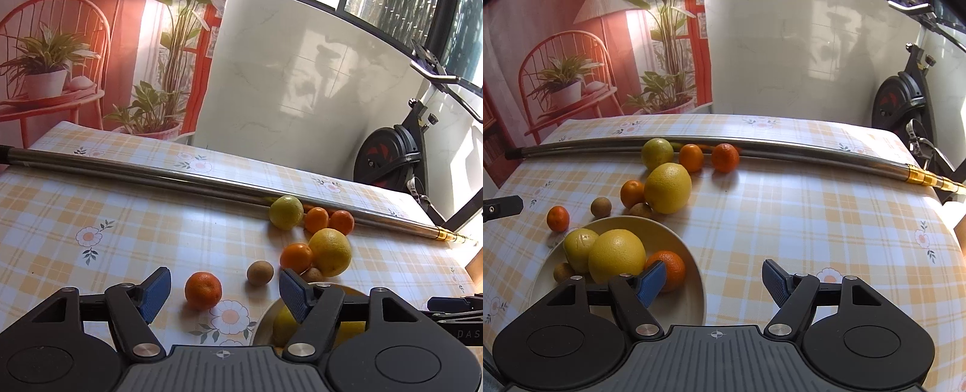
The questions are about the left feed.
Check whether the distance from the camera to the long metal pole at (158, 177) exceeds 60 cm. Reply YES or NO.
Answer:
NO.
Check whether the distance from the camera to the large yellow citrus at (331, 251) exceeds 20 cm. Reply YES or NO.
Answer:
YES.
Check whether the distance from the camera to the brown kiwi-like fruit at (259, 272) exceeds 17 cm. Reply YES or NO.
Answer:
YES.
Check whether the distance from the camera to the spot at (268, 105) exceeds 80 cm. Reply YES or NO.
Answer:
YES.
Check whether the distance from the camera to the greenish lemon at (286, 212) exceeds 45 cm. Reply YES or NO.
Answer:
NO.
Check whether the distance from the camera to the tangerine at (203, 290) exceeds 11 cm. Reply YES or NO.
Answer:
YES.
